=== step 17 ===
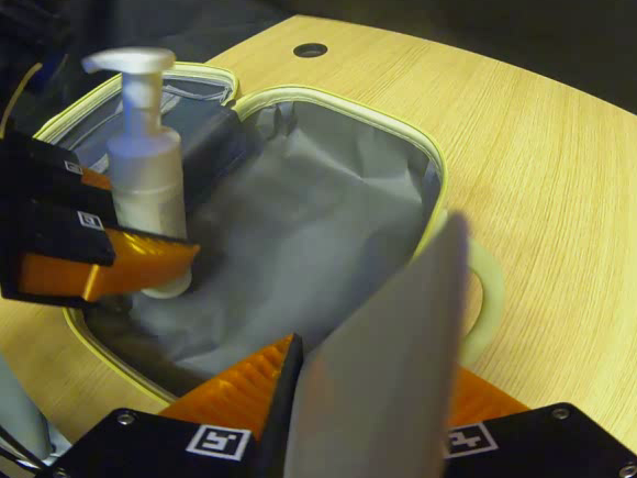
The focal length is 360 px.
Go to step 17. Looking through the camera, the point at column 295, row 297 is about 27.6 centimetres away.
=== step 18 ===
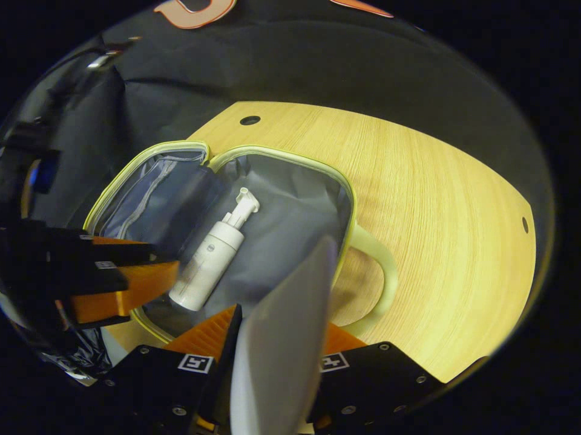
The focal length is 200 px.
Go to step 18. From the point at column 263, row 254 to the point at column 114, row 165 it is 59.0 centimetres.
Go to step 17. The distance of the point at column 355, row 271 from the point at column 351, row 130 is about 15.6 centimetres.
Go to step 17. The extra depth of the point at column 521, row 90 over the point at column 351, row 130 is 7.1 centimetres.
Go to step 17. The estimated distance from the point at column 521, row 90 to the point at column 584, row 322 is 36.7 centimetres.
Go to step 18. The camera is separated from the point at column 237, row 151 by 29.8 centimetres.
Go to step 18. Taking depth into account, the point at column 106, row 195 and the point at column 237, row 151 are 30.9 centimetres apart.
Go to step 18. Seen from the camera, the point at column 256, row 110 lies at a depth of 49.2 centimetres.
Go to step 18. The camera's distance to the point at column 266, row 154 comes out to 29.6 centimetres.
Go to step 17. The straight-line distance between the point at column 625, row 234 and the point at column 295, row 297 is 34.3 centimetres.
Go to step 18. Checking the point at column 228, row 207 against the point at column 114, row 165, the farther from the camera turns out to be the point at column 114, row 165.
